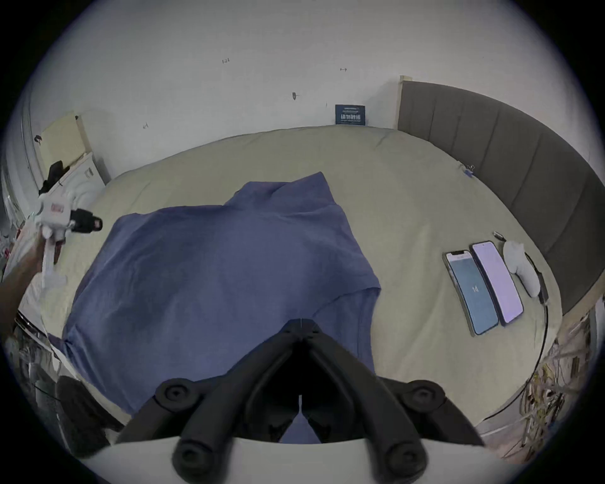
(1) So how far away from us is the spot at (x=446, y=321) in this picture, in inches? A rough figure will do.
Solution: Roughly 6 in.
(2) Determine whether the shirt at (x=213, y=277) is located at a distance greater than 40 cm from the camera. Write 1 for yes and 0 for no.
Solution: 0
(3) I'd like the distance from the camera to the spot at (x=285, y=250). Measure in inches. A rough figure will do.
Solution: Roughly 9 in.
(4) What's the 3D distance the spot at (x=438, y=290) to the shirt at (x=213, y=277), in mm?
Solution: Roughly 305 mm.
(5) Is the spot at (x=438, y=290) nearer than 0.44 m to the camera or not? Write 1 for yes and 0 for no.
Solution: 1
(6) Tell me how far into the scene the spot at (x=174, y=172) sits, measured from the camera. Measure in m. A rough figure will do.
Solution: Roughly 0.55 m.
